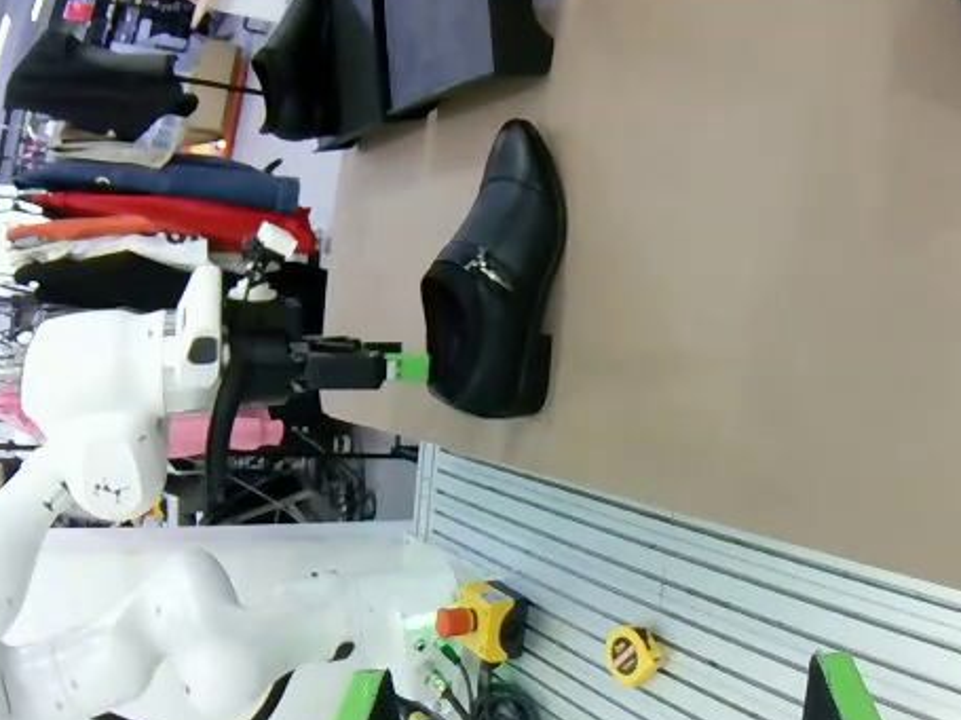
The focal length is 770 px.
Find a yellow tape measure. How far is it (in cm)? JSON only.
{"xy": [634, 649], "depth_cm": 75.2}
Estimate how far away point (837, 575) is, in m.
0.595
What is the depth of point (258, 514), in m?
3.379
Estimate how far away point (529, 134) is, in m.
0.641
